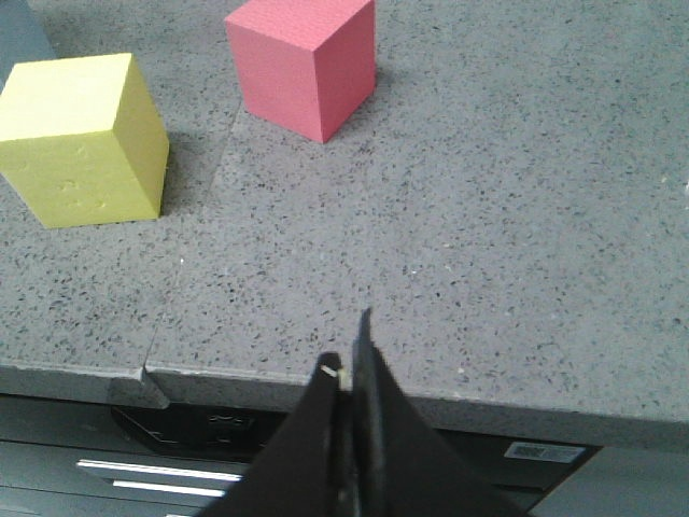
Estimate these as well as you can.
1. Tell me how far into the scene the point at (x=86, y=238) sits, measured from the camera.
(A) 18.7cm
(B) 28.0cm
B
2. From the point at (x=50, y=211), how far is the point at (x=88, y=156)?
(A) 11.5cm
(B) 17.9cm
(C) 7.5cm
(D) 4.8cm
D
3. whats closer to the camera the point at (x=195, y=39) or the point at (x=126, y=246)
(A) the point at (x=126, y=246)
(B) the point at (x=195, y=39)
A
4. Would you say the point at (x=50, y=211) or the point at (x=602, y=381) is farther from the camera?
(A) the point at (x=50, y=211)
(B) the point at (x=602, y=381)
A
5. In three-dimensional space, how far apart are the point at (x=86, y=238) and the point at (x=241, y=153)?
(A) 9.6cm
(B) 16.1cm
A
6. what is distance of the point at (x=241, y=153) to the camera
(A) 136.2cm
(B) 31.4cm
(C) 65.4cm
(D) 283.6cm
B
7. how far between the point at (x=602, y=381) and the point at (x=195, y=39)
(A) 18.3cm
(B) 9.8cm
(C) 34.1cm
C
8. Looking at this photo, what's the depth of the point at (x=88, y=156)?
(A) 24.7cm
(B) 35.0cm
A
